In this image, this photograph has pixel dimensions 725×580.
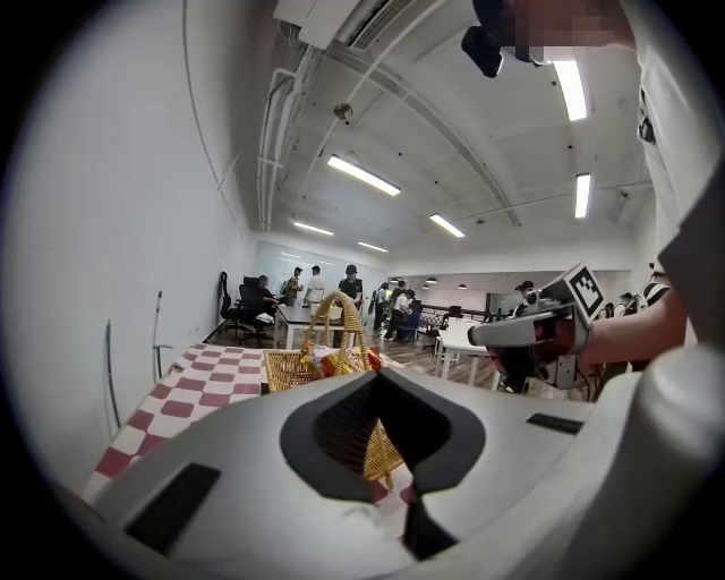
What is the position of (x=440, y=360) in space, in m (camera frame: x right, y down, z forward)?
(0.860, 1.001, 2.064)

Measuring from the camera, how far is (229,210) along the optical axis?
2053 mm

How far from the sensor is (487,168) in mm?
2181

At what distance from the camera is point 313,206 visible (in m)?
4.683

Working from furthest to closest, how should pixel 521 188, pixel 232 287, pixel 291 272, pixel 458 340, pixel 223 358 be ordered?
pixel 291 272 > pixel 232 287 > pixel 521 188 > pixel 458 340 > pixel 223 358

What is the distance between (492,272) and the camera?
3.952 metres

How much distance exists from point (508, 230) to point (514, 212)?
730 millimetres

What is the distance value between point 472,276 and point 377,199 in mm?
3414

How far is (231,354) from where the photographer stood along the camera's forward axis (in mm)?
595

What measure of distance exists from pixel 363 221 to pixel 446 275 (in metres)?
3.140

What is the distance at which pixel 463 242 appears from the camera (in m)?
4.523

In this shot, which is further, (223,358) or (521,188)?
(521,188)

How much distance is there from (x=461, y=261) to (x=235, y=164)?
5300 mm

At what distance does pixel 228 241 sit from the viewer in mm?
2403

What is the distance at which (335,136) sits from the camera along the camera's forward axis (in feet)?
7.438

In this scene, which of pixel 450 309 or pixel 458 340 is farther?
pixel 450 309

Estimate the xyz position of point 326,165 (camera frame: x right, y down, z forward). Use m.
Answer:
(-0.979, -2.435, 3.010)
